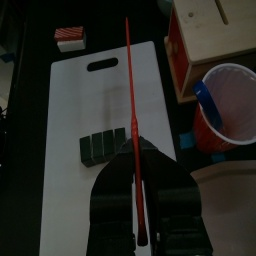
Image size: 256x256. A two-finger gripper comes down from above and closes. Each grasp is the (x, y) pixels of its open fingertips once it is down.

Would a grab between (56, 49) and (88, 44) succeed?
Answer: Yes

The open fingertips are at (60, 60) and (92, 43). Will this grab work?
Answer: No

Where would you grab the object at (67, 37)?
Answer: [[57, 49], [89, 38]]

